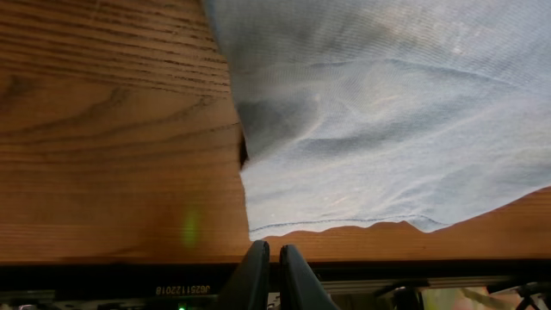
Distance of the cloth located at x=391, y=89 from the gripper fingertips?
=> About 77 millimetres straight-line.
